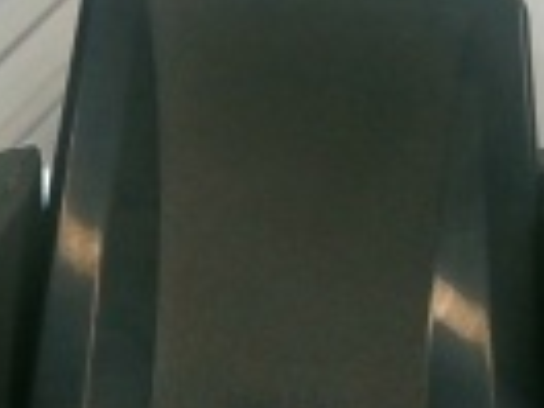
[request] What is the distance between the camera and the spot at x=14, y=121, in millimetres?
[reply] 130 millimetres
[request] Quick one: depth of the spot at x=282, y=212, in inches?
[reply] 3.2 inches
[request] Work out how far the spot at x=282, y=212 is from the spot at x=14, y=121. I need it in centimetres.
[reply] 6.4 centimetres
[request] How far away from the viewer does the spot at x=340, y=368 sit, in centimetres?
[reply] 7.6 centimetres
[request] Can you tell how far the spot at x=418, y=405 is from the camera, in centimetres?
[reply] 7.6 centimetres
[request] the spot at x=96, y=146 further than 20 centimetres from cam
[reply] no
